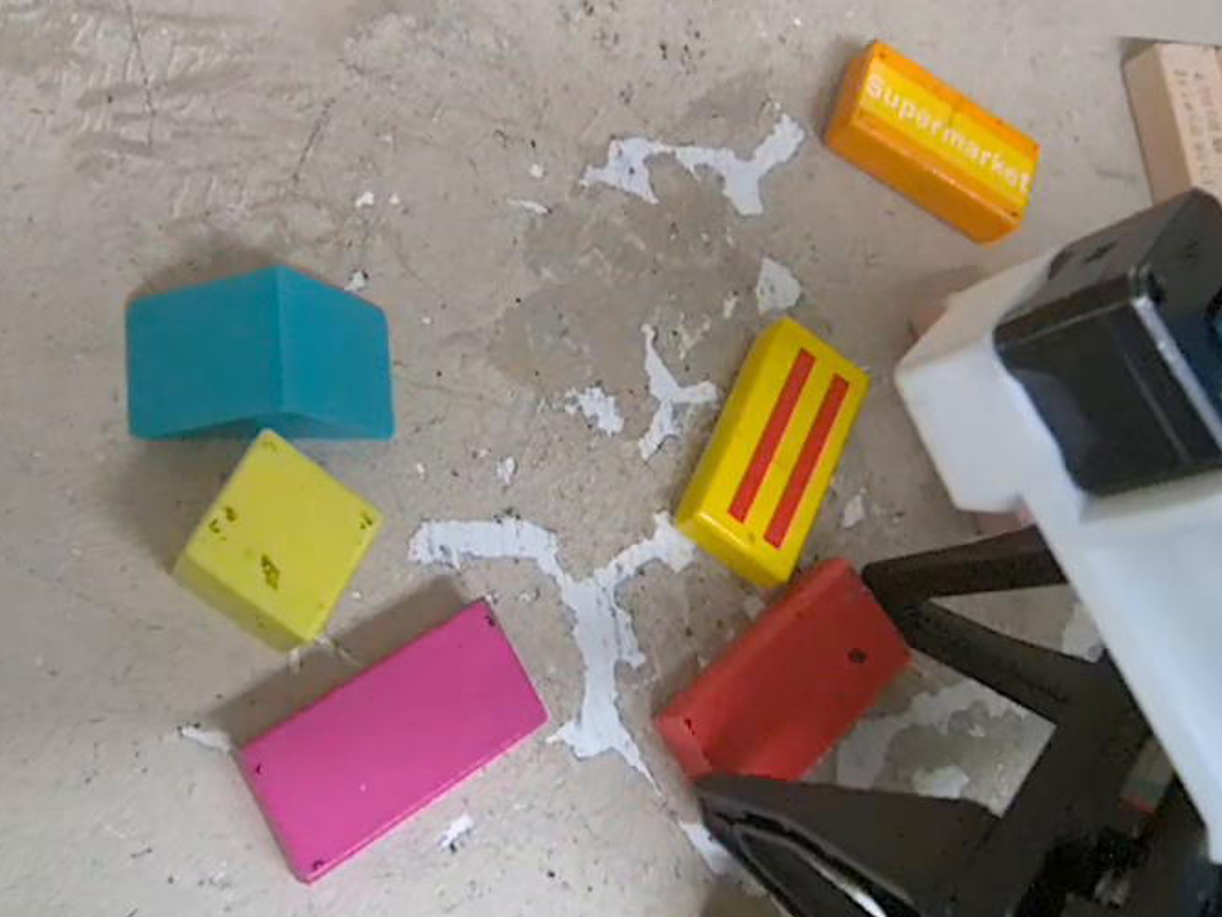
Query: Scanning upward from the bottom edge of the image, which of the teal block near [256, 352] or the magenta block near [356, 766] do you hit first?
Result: the magenta block
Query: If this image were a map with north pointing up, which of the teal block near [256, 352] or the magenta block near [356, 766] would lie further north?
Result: the teal block
